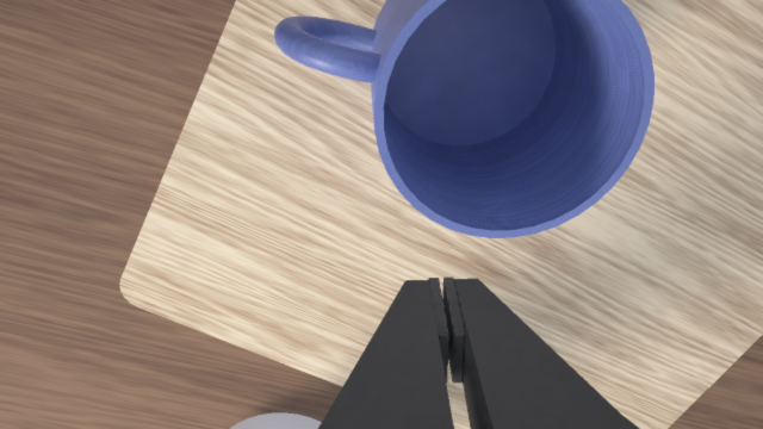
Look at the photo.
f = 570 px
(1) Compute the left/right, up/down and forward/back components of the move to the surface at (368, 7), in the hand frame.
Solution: 1.7 centimetres to the left, then 3.9 centimetres up, then 16.8 centimetres forward
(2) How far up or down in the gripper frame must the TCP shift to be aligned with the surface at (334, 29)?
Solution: 3.4 centimetres up
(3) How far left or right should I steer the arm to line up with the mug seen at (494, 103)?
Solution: 4.1 centimetres to the right
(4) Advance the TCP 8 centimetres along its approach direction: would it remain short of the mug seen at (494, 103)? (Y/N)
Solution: Y
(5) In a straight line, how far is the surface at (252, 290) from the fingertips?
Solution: 21.4 centimetres
